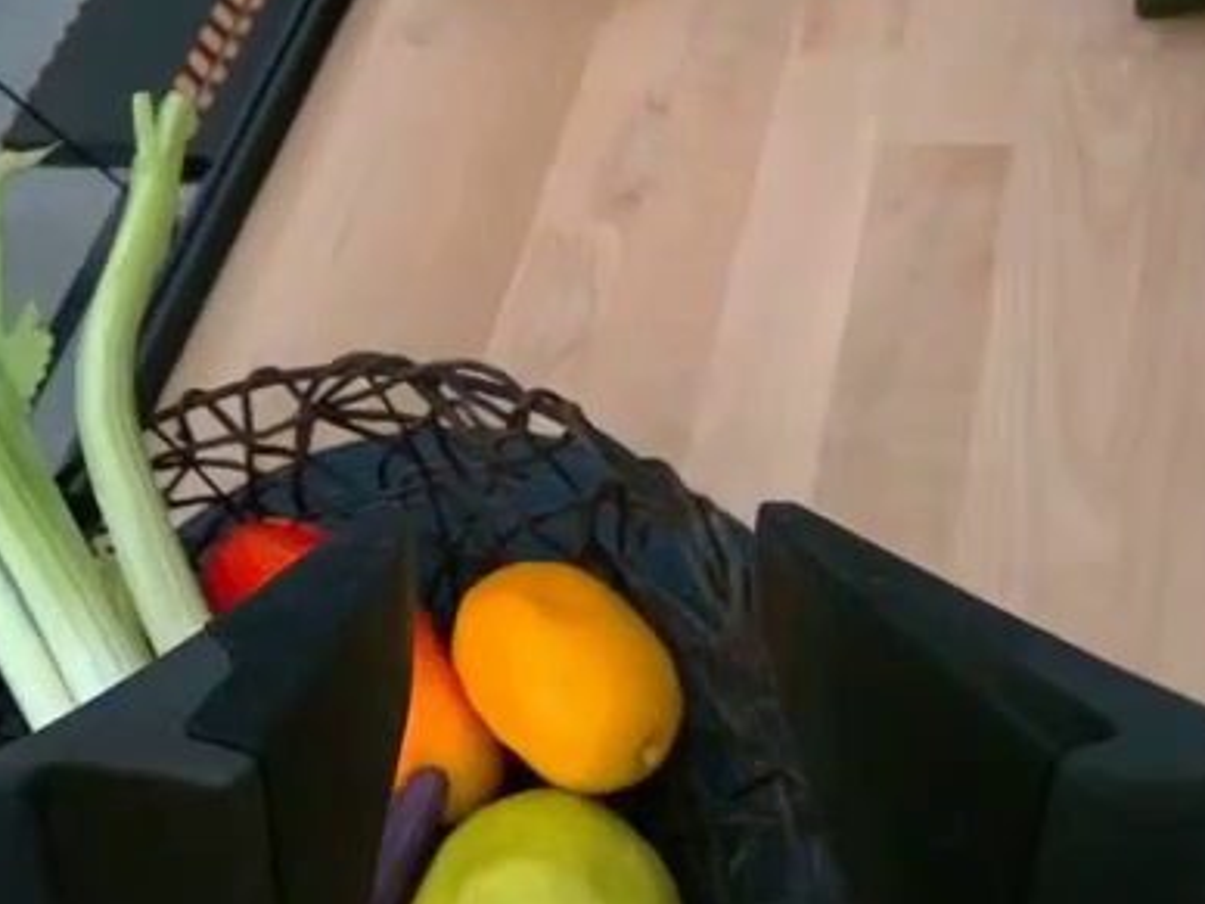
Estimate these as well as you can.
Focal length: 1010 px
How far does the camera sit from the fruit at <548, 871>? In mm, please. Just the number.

254

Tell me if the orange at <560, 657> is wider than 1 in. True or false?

True

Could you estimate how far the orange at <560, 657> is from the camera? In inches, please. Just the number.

11

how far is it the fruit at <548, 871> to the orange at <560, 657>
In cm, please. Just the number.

6

